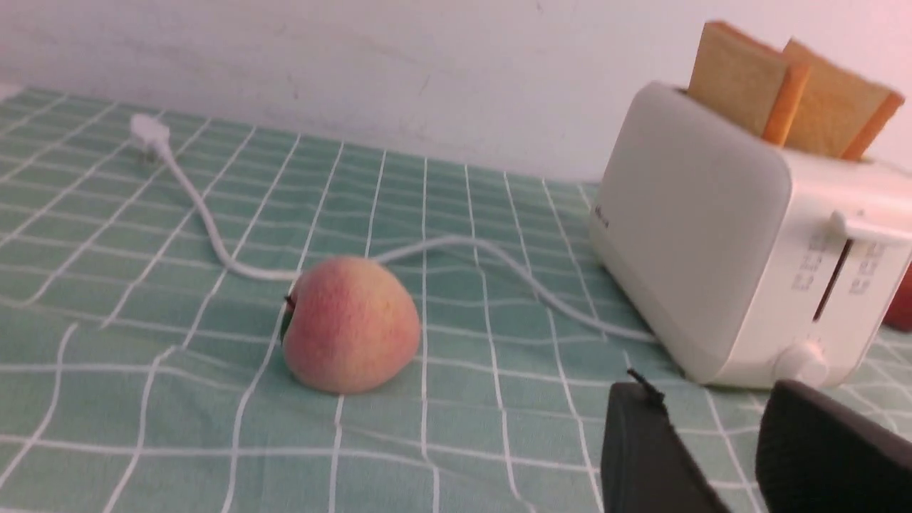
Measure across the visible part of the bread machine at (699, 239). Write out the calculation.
Actual size ~ 23.2 cm
Opposite edges: (597, 202), (886, 309)
Apparent size = sqrt((886 - 597)**2 + (309 - 202)**2) = 308 px
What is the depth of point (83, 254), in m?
0.423
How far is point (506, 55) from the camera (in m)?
0.704
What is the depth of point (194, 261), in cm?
44.4
